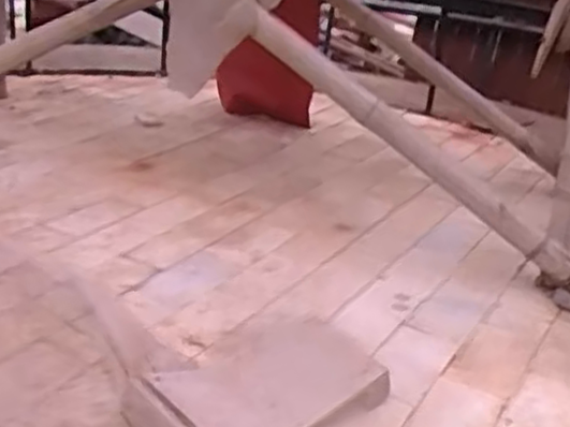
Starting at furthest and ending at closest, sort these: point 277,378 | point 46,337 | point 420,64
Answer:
1. point 420,64
2. point 46,337
3. point 277,378

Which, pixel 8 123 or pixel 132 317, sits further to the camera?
pixel 8 123

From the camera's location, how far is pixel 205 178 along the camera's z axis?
1.792 metres

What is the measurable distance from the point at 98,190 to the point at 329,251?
0.546 meters

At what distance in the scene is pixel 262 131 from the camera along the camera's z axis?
220.5 cm

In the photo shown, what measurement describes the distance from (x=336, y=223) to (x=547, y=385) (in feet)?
1.866

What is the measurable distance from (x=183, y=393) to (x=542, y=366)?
1.827 ft

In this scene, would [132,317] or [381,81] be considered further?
[381,81]

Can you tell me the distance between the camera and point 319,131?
7.240 ft

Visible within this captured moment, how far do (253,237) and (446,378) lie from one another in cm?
49.2

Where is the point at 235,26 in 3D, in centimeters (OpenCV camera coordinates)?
(-8.9, -33.8, 140.1)

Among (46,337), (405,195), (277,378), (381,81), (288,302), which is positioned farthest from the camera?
(381,81)

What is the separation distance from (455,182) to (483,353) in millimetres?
332

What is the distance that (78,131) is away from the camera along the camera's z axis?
2.077m

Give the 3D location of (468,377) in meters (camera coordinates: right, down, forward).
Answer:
(0.269, 0.240, 1.167)

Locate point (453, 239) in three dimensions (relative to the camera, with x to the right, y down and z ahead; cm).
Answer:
(34.6, 5.4, 162.7)

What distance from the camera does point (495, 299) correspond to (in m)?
1.370

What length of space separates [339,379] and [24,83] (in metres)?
1.850

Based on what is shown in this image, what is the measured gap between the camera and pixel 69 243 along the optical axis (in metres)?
1.424

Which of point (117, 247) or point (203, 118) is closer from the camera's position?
point (117, 247)

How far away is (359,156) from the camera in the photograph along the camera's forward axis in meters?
2.015

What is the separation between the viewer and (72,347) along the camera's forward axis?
113.4cm

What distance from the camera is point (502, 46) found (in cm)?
262.2
